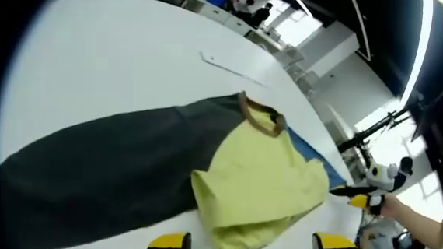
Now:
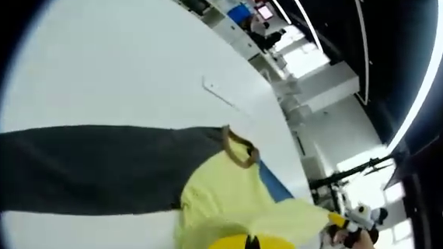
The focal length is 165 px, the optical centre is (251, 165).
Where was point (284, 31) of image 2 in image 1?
[270, 5]
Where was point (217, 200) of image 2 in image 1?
[252, 180]
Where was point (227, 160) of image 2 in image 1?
[252, 130]
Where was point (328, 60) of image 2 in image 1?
[320, 23]
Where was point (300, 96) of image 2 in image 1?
[303, 63]
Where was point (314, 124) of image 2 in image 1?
[323, 89]
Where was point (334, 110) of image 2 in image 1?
[340, 72]
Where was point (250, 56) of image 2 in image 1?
[244, 33]
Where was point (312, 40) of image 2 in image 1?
[299, 8]
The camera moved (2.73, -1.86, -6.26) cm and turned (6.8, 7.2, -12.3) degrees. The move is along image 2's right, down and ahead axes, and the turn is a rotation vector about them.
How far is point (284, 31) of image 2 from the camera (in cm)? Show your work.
Match in image 1: (270, 5)
Lens distortion: too large to triangulate
Depth by eye ≈ 352.5 cm
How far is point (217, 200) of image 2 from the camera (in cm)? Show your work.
Match in image 1: (252, 180)
Lens distortion: small
Without the rotation = (252, 180) rotated by (-6.8, -7.2, 12.3) degrees = (226, 198)
Disparity in x = 226 - 217 = 9 px, too small to triangulate
Depth by eye ≈ 28.5 cm
